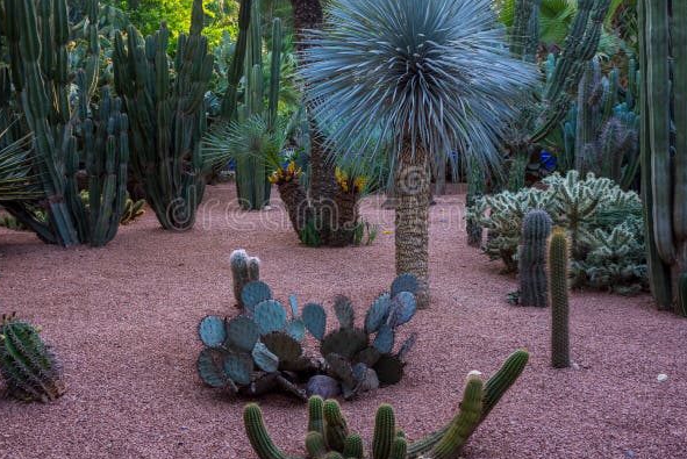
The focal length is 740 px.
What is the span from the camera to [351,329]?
385cm

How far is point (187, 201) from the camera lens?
8599 mm

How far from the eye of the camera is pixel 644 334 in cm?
465

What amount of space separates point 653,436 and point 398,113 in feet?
8.22

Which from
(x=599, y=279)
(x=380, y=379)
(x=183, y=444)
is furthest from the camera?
(x=599, y=279)

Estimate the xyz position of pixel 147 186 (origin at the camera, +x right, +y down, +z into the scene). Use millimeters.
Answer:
(-2244, -492, 8427)

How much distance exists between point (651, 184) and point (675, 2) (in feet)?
4.04

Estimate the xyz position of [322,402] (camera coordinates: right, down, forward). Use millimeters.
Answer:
(-85, 703, 3039)

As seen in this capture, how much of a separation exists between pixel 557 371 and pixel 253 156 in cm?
590

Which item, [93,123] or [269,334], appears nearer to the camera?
[269,334]

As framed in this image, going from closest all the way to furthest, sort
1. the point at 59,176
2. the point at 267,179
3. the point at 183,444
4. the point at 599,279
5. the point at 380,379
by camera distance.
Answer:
1. the point at 183,444
2. the point at 380,379
3. the point at 599,279
4. the point at 59,176
5. the point at 267,179

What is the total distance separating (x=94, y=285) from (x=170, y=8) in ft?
42.8

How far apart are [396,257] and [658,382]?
6.93ft

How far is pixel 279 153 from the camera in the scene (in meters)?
8.97

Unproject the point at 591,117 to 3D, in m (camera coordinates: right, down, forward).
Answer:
(2.85, -1.29, 8.48)

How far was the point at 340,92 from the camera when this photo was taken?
4922 millimetres

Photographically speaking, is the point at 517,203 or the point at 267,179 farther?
the point at 267,179

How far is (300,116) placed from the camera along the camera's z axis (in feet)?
37.3

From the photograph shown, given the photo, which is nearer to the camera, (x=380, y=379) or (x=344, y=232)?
(x=380, y=379)

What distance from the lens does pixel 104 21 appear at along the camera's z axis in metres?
16.3

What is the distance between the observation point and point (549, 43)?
1712 cm

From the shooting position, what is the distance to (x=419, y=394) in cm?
370

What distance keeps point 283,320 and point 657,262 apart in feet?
9.55
